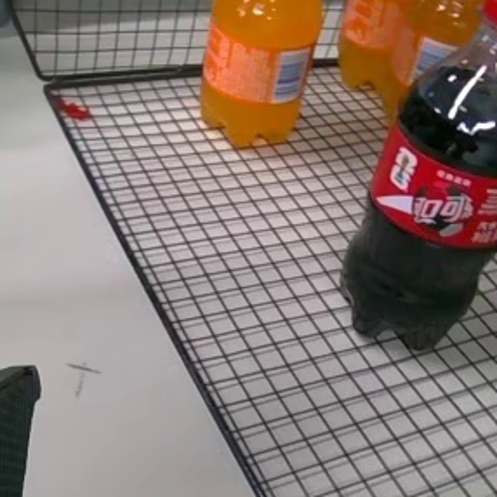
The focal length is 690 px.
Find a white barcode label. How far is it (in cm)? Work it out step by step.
Location: (292, 61)
Opposite edges: (287, 102), (296, 51)
Apparent size = sqrt((296 - 287)^2 + (102 - 51)^2) = 52 px
Physical size: about 2.9 cm
Distance = focal length * physical size / apparent size = 690 * 2.9 / 52 = 38.5 cm
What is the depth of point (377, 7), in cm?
42.8
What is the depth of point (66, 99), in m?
0.428
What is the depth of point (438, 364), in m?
0.325
